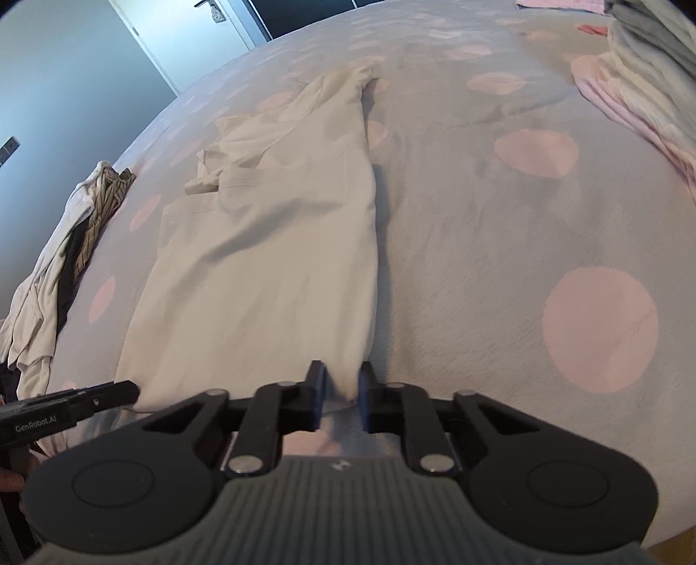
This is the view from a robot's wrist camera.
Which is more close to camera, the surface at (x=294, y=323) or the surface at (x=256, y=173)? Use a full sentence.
Weighing the surface at (x=294, y=323) against the surface at (x=256, y=173) for camera distance, the nearer is the surface at (x=294, y=323).
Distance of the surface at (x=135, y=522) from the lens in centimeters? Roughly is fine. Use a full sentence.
Seen from the camera, the surface at (x=135, y=522) lies at a depth of 4 cm.
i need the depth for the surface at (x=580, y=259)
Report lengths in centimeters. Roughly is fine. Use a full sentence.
The distance from the camera to the surface at (x=580, y=259) is 15 cm.
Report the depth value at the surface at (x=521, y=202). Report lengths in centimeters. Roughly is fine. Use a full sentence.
Judging by eye, the surface at (x=521, y=202) is 18 cm from the camera.
